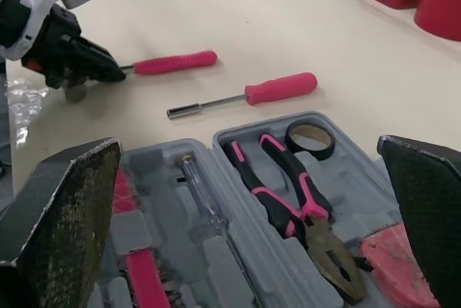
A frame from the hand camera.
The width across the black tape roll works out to 1.6 inches.
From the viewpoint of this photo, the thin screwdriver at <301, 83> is 15.6 inches away.
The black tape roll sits 13.4 inches from the camera.
